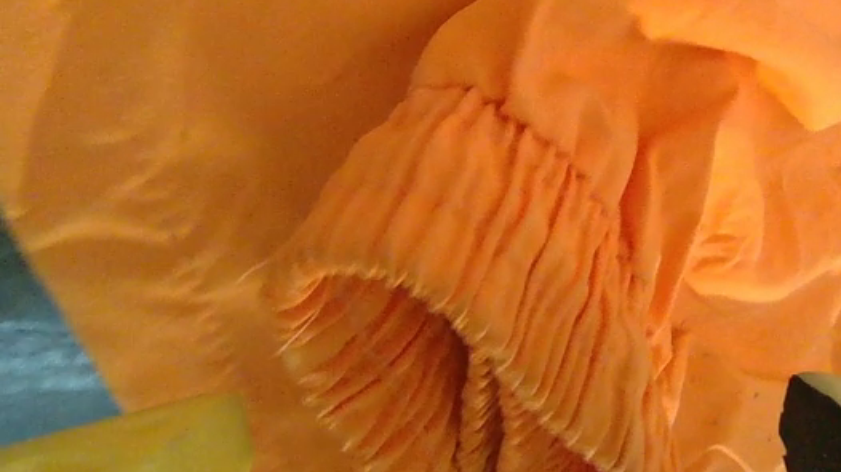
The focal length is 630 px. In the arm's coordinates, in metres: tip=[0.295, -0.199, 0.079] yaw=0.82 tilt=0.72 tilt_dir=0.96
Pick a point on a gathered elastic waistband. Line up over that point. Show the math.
Gathered elastic waistband: pixel (480, 269)
Where the gripper would land: (494, 393)
Offset right in the image: about 0.003 m
Offset up in the image: about 0.018 m
Image right, in the arm's axes = (cos(yaw), sin(yaw)) = (cos(0.82), sin(0.82)) = (0.682, 0.731)
Image up, in the arm's axes = (-sin(yaw), cos(yaw)) = (-0.731, 0.682)
Move = offset right * image right + offset up * image up = 0.003 * (0.682, 0.731) + 0.018 * (-0.731, 0.682) = (-0.011, 0.014) m
Goal = tip + move = (0.295, -0.199) + (-0.011, 0.014) = (0.284, -0.185) m
Distance to move = sqrt((-0.011)^2 + 0.014^2) = 0.018 m
Already lined up (within 0.02 m)? 0.018 < 0.02, so yes
